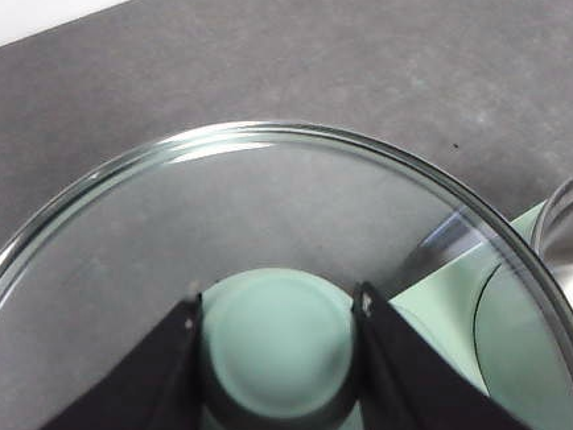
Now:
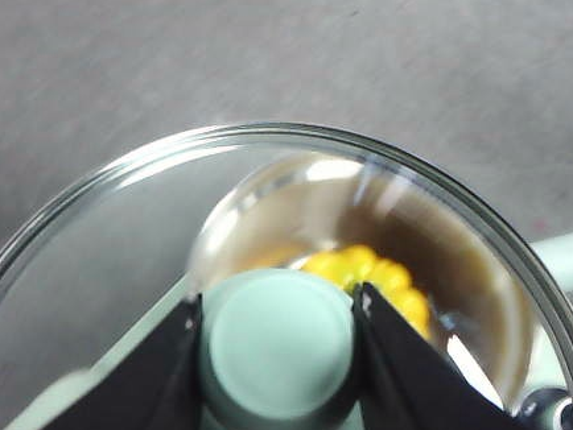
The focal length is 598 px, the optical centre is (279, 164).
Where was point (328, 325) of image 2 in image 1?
moved
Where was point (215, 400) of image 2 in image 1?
moved
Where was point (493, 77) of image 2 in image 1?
out of view
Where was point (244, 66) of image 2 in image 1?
[511, 72]
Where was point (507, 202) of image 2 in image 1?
out of view
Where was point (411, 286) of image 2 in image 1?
out of view
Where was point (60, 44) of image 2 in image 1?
[338, 18]
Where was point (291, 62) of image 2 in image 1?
[558, 78]
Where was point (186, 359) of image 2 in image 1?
on the gripper
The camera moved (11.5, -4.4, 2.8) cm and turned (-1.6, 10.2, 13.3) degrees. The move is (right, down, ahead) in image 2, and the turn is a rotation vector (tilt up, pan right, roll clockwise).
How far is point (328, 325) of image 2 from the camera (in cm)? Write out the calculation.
Same point in image 1: it moved, so can't triangulate
Depth ≈ 10.6 cm
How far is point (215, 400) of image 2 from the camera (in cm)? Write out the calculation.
Same point in image 1: it moved, so can't triangulate
Depth ≈ 10.0 cm
